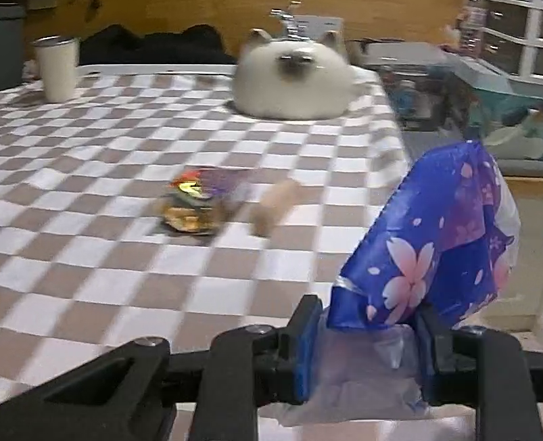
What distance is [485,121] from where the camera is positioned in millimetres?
1133

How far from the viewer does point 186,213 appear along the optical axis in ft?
1.296

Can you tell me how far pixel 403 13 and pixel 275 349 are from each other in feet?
5.427

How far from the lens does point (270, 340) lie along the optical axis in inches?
4.31

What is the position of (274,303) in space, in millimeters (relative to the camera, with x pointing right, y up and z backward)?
(1, -52, -316)

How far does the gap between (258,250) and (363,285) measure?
25.6 cm

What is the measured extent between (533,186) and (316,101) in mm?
754

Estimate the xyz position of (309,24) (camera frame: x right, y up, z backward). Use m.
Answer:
(0.111, 0.649, -1.590)

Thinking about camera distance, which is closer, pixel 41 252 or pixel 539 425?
pixel 539 425

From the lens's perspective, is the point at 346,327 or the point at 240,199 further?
the point at 240,199

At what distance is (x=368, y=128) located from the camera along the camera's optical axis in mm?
635

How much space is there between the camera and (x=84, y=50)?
4.253ft

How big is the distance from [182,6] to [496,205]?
5.467ft

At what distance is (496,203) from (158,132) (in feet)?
1.752

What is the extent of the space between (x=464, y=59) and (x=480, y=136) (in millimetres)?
249

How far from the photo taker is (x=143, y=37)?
1551mm

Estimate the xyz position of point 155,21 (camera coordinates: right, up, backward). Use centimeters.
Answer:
(-42.6, 67.4, -163.3)

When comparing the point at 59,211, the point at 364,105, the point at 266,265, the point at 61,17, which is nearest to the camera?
the point at 266,265

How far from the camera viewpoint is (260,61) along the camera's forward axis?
0.673m

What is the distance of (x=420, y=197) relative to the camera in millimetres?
136

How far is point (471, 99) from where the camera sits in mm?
1138

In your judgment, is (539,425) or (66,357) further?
(66,357)

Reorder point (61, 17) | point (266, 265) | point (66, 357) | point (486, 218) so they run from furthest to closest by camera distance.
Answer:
point (61, 17), point (266, 265), point (66, 357), point (486, 218)
